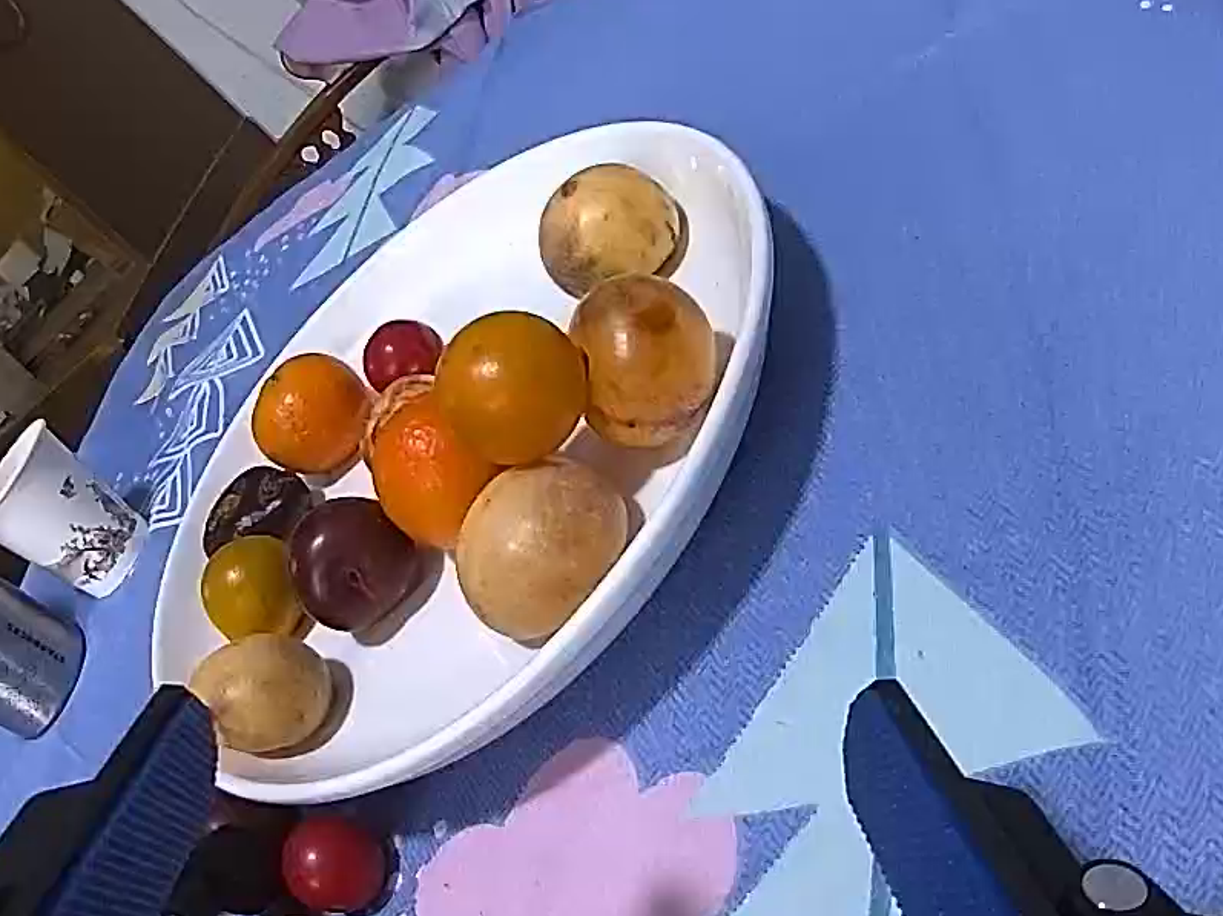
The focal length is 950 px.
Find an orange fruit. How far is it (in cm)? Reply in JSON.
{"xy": [310, 405], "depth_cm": 34.3}
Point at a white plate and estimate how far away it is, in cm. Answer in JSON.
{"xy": [447, 683], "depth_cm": 25.2}
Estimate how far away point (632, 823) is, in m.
0.198
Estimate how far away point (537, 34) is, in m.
0.519
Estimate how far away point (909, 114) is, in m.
0.278
